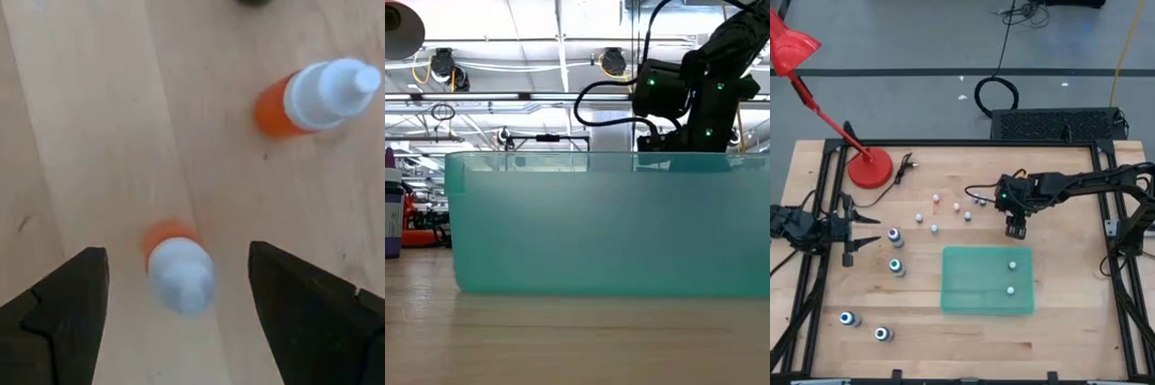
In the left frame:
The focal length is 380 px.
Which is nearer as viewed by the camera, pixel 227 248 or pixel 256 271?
pixel 256 271

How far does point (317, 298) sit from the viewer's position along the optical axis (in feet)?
0.25

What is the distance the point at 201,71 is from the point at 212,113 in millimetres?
14

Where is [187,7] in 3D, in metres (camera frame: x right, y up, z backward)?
(-0.002, 0.062, -0.127)

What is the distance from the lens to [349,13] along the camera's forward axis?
135 mm

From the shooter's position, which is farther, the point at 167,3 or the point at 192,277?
the point at 167,3

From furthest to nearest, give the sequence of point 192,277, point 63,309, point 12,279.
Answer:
point 12,279, point 192,277, point 63,309

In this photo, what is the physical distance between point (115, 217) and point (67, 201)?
1.7cm

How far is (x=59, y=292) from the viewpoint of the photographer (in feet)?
0.23

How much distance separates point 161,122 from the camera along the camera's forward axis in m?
0.13

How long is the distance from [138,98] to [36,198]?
48 mm

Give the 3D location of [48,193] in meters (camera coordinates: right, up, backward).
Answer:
(-0.048, 0.000, -0.121)

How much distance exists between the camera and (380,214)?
0.458 feet

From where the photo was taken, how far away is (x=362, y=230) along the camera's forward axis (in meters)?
0.14

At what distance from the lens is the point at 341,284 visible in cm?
8.2

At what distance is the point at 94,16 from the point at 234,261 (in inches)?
3.74

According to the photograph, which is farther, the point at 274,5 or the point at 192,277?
the point at 274,5

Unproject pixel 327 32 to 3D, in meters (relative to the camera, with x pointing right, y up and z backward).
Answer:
(0.045, 0.054, -0.134)

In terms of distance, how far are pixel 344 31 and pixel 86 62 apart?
0.290 ft

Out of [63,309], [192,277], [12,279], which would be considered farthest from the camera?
[12,279]

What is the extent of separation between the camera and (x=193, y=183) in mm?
129

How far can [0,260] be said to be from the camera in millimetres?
120

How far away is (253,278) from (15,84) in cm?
9.7
